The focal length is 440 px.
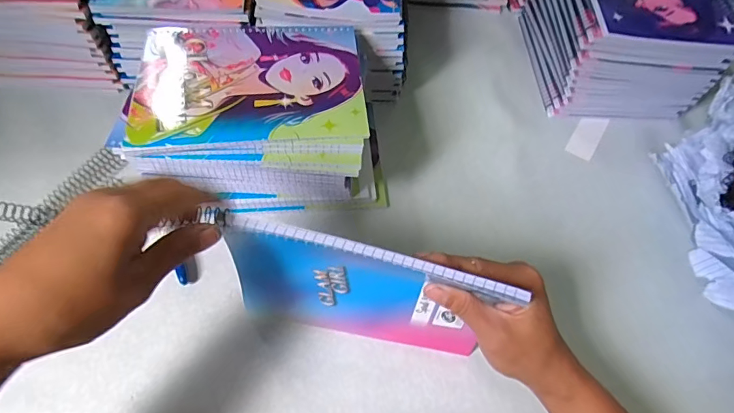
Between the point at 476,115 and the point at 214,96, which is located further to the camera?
the point at 476,115

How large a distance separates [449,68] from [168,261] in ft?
1.485

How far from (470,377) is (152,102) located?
35.3cm

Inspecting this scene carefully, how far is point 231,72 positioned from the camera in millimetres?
393

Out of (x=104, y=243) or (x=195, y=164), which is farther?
(x=195, y=164)

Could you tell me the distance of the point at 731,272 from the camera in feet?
1.339

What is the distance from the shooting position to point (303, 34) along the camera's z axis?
42.8 cm

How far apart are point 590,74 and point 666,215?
0.167 m

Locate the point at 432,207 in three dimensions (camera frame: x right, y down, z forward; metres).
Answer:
(0.068, 0.001, 0.464)

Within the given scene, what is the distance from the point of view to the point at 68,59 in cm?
47.7

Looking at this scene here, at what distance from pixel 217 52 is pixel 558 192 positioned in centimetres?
37.7

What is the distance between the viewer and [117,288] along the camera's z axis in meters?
0.217

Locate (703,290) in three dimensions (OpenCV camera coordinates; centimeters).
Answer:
(31.5, 7.9, 42.5)

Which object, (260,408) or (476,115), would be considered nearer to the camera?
(260,408)

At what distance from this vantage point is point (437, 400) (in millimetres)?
363

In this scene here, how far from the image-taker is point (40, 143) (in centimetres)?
46.9

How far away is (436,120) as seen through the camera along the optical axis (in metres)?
0.532

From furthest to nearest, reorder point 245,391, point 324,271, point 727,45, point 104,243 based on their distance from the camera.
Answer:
point 727,45
point 245,391
point 324,271
point 104,243

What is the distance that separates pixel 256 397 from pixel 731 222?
1.467ft

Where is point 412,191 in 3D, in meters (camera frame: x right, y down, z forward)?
(0.049, -0.016, 0.473)

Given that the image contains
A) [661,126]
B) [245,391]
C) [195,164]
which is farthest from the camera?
[661,126]

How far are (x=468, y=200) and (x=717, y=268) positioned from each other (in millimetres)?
231

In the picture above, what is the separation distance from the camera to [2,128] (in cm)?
47.1
